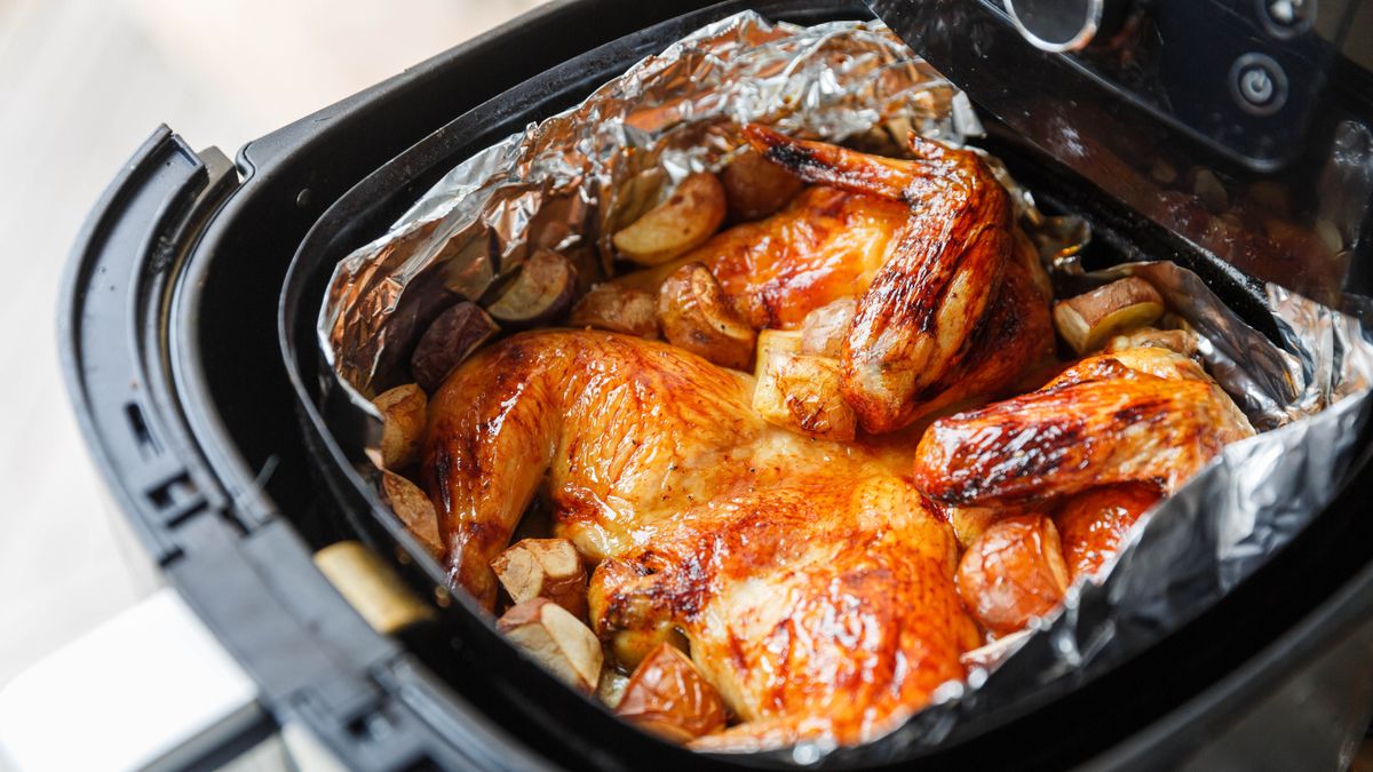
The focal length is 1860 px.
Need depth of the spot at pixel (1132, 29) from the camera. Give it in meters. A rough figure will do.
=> About 0.46 m from the camera.
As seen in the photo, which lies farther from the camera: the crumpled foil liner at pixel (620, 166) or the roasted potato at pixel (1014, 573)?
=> Farther: the crumpled foil liner
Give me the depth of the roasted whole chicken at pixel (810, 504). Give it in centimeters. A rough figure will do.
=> That's 52 cm.
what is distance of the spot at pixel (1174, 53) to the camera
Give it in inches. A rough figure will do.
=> I'd estimate 18 in.
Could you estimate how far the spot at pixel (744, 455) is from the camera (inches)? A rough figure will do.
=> The camera is 21 in from the spot at pixel (744, 455).
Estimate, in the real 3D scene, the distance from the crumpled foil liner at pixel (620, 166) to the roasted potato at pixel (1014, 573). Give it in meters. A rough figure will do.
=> 0.19 m
